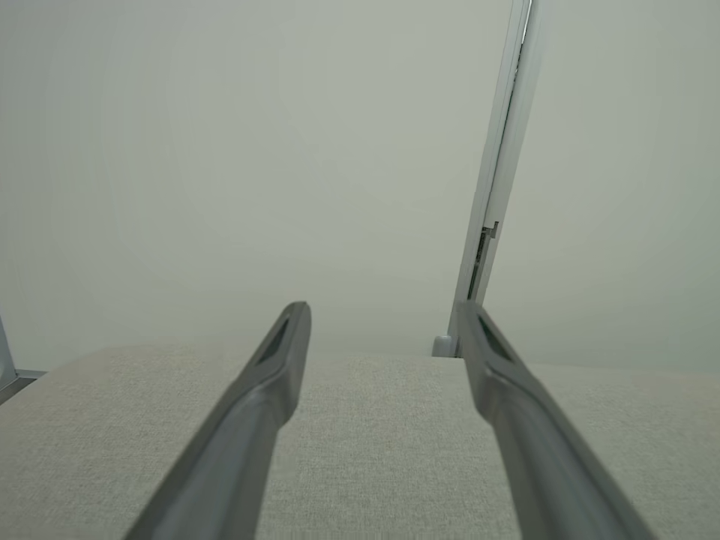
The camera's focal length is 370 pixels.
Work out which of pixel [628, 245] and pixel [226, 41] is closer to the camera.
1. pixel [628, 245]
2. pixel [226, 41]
2. pixel [226, 41]
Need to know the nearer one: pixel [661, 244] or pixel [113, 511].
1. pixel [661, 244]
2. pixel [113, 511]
2. pixel [113, 511]
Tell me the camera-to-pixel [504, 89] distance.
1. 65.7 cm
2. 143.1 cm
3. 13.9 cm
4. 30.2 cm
1. 65.7 cm
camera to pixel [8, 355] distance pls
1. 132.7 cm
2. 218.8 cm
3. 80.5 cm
3. 80.5 cm
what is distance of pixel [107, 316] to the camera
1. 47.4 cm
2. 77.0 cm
2. 77.0 cm
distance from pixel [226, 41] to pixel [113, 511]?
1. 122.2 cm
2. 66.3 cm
2. 66.3 cm
